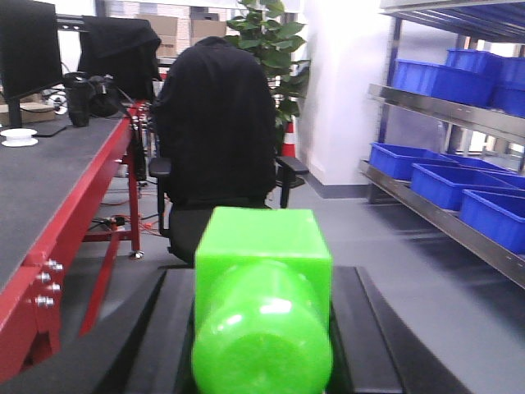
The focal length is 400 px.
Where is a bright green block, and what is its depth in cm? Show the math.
Pixel: (263, 260)
Endpoints: (195, 300), (329, 300)
Size in pixels = 329 − 195 = 134 px
Actual size ≈ 3.0 cm
Depth = focal length × actual size / size in pixels = 400 × 3.0 / 134 = 9.0 cm
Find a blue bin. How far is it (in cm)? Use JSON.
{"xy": [440, 184], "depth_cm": 220.7}
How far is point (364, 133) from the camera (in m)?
3.018
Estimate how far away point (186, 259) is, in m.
1.552
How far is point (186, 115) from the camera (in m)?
1.817
